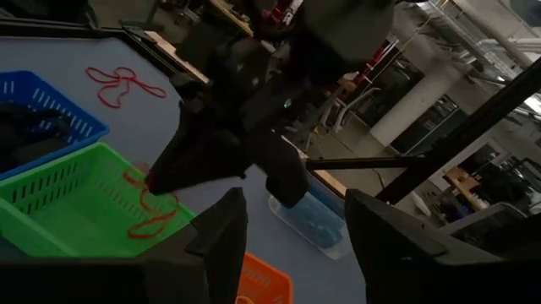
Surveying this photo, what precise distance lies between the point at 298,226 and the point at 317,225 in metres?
0.035

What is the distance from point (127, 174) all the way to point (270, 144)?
0.200m

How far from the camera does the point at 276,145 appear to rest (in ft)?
0.607

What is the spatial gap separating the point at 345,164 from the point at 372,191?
3.420m

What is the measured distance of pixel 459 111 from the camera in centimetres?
436.5

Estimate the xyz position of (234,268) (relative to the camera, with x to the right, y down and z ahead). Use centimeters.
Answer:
(-1.2, 3.6, 8.6)

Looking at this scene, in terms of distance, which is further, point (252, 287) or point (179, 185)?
point (252, 287)

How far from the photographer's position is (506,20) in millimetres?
3520

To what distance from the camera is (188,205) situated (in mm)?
392

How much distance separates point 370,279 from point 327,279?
1.397 ft

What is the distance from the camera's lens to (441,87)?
434.3 centimetres

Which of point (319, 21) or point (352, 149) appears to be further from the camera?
point (352, 149)

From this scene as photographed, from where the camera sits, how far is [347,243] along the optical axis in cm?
49.9

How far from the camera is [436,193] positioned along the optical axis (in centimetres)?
483.9

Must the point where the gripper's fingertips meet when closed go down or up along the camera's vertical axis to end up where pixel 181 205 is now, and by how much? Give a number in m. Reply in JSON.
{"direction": "down", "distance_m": 0.038}

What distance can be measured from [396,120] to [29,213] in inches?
196.53

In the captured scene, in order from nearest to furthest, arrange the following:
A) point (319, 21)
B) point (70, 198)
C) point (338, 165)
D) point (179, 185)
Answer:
point (319, 21) < point (179, 185) < point (70, 198) < point (338, 165)

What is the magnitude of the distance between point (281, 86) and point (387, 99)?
4.742 m

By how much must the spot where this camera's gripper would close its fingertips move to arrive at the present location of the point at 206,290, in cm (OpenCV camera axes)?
(-2.5, 1.1, -4.9)

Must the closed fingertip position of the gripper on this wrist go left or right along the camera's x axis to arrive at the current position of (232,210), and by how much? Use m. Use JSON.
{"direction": "left", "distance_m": 0.022}

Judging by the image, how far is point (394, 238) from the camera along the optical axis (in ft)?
0.234

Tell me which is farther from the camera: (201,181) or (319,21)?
(201,181)

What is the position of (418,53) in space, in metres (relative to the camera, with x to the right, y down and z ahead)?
(2.303, -1.587, 4.267)

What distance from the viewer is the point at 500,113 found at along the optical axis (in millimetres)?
528

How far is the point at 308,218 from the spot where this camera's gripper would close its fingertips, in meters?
0.402

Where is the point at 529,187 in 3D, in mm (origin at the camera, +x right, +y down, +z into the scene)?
(3621, 459, 3814)

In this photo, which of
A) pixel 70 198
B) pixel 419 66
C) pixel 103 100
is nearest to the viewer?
pixel 70 198
